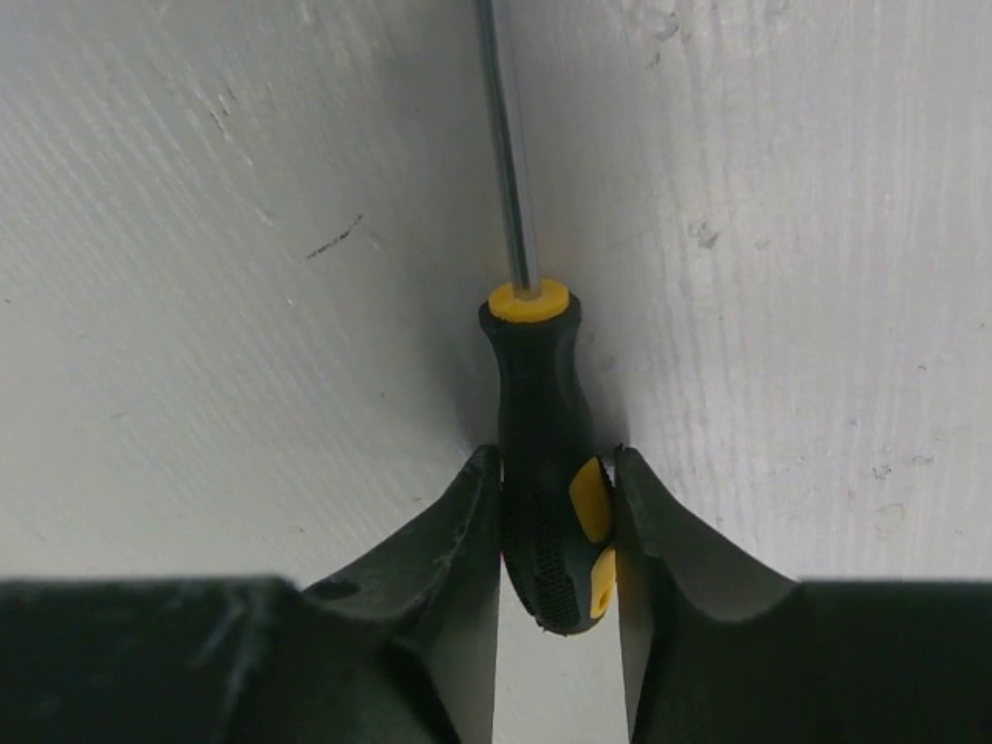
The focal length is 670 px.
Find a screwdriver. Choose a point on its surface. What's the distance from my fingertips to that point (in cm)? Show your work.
Where the fingertips would meet: at (562, 456), depth ≈ 14.9 cm
Screwdriver: at (555, 499), depth ≈ 13.2 cm
Ahead = object depth − fingertip depth = 13.2 − 14.9 = -1.7 cm
Right of the fingertips ≈ -0.1 cm
Down from the fingertips ≈ 0.7 cm
Straight-line distance = √(ahead² + right² + down²) = √((-1.7)² + (-0.1)² + 0.7²) = 1.8 cm
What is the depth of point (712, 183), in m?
0.115
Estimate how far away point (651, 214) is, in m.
0.118
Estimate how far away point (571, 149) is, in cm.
11.1
